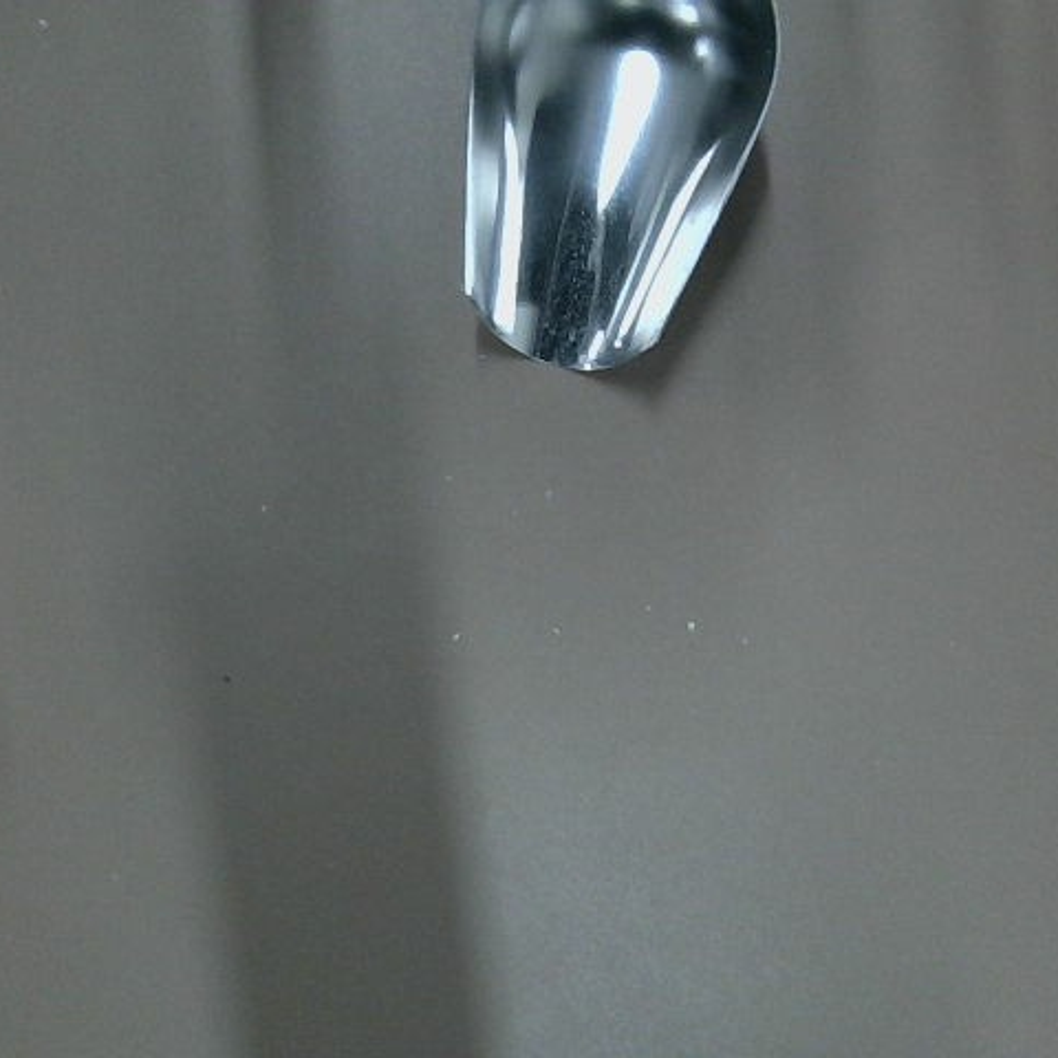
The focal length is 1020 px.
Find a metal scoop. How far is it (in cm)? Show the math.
Location: (616, 109)
Edges: (467, 177), (732, 187)
Apparent span = sqrt((732 - 467)**2 + (187 - 177)**2) = 265 px
Real span ~ 8.6 cm
Distance from the camera = focal length * real span / apparent span = 1020 * 8.6 / 265 = 33.1 cm
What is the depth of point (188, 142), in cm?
36.1
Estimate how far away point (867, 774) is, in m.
0.360
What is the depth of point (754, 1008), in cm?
36.1
